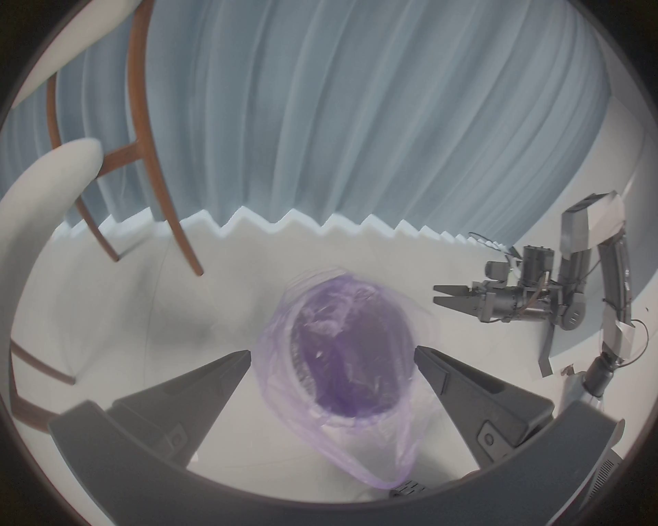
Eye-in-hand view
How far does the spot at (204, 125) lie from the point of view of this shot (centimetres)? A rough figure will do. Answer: 31cm.
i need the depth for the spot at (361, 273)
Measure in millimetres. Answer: 671mm.
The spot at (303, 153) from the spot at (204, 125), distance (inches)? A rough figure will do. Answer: 13in.
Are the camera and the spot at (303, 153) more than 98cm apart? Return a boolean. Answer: False
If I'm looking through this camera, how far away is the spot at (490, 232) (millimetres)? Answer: 1172mm.
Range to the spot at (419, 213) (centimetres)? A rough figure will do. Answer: 89cm.
